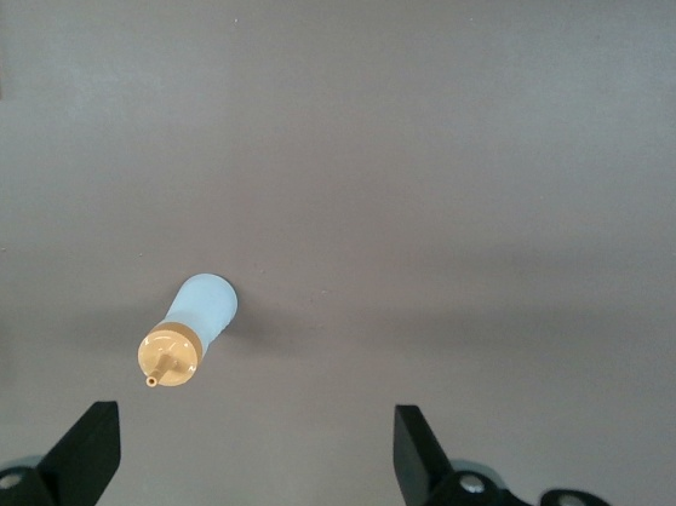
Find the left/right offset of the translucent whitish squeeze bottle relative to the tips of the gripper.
left 8.9 cm

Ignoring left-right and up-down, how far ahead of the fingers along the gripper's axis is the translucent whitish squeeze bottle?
23.1 cm

